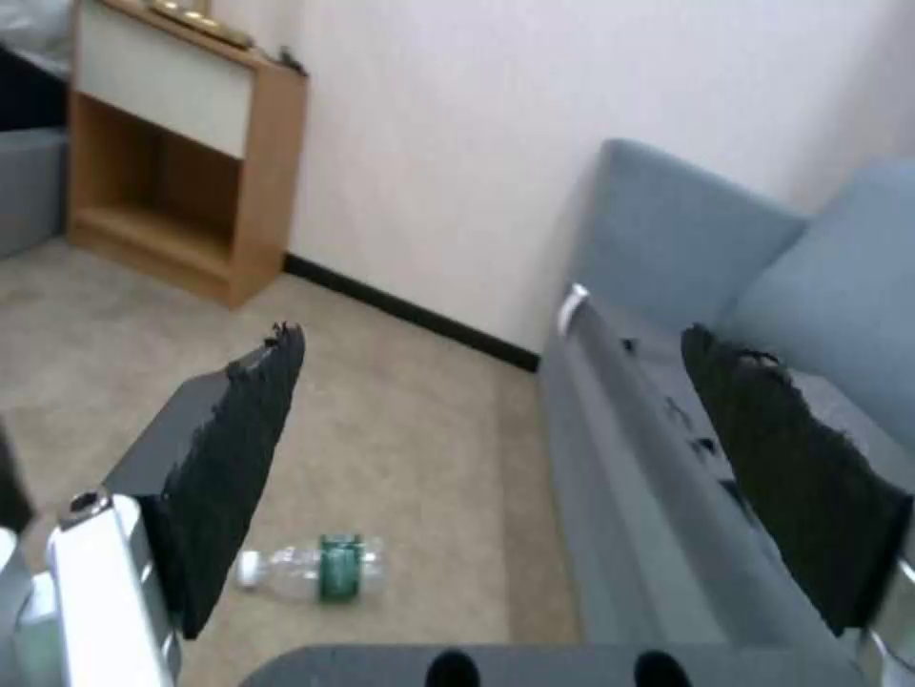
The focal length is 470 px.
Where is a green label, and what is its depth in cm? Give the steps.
Position in the image: (341, 551)
Edges: (321, 568), (361, 569)
Size in the image = √((361 - 321)² + (569 - 568)²) = 40 px
True size ≈ 5.0 cm
Distance = focal length × true size / size in the image = 470 × 5.0 / 40 = 58.8 cm
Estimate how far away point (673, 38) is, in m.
1.196
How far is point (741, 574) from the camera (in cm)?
40.3
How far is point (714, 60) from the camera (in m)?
1.205
